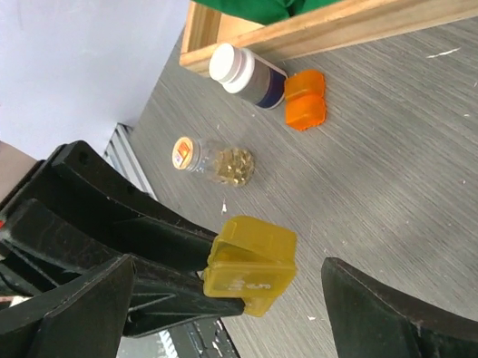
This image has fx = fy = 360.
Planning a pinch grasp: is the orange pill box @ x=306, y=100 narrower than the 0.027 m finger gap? nope
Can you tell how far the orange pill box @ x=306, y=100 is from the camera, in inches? 14.8 in.
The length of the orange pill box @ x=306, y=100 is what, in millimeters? It comes to about 62 mm.
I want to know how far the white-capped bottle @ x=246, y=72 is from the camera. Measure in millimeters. I'd estimate 379 mm.
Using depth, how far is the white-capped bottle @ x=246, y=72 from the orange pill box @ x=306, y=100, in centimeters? Approximately 7.0 cm.
